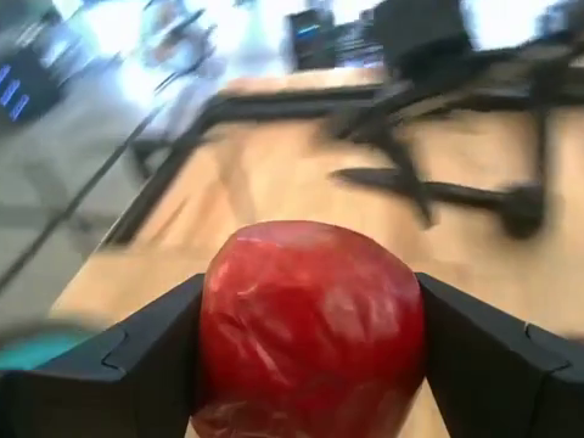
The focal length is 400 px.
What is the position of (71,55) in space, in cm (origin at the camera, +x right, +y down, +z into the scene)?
(-208.3, -154.2, 363.1)

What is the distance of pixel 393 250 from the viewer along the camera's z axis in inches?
16.75

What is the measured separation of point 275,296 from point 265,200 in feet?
1.49

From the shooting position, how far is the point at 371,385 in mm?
78

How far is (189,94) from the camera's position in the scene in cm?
300.6

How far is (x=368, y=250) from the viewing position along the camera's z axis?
8.9cm

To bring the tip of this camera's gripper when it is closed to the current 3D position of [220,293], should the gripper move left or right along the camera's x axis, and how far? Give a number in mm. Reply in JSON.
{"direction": "left", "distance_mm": 21}

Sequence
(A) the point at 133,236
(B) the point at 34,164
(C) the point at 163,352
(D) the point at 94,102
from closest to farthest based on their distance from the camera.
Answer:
(C) the point at 163,352 → (A) the point at 133,236 → (B) the point at 34,164 → (D) the point at 94,102

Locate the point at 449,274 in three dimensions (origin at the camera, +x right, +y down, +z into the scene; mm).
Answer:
(154, 55, 391)

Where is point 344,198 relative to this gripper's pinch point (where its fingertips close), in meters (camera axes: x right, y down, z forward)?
(0.060, -0.045, 0.392)

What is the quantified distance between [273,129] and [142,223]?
0.862 ft

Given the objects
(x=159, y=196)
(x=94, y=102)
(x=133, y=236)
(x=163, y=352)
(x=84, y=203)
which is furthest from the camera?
(x=94, y=102)

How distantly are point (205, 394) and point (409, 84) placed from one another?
0.23 m

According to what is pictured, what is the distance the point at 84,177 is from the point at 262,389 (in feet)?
8.62

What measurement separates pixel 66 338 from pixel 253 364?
246mm

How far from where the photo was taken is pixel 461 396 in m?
0.08

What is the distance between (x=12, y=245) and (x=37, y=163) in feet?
2.83

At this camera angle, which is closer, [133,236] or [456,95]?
[456,95]

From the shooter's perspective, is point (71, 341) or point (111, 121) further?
point (111, 121)

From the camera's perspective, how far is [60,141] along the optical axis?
2.79m

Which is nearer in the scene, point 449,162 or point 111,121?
point 449,162

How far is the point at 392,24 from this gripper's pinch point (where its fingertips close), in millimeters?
176

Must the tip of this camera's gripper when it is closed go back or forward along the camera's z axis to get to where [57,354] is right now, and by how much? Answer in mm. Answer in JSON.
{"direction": "forward", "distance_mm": 153}

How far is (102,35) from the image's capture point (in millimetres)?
3723

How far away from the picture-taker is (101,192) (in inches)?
86.56

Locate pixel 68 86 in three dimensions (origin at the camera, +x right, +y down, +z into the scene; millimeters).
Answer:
(-2081, -1229, 3589)

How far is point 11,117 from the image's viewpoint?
3170 millimetres
